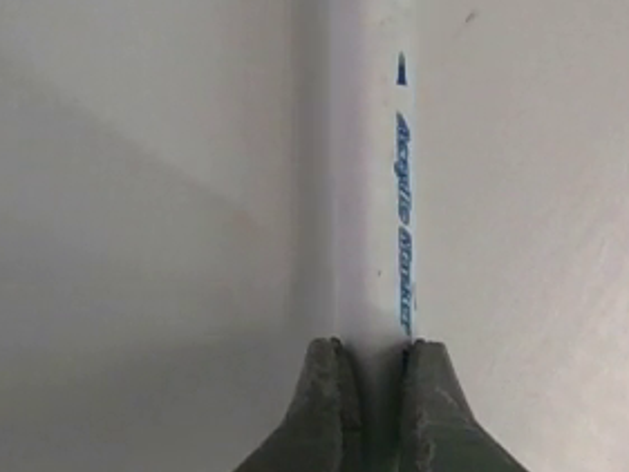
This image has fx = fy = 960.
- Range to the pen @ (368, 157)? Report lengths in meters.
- About 0.152 m
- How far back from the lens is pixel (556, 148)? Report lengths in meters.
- About 0.160 m
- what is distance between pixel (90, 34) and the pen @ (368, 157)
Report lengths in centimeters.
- About 4.9 cm
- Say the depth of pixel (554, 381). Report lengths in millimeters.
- About 160 mm
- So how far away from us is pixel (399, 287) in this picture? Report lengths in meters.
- About 0.152 m
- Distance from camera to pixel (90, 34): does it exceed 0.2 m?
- No
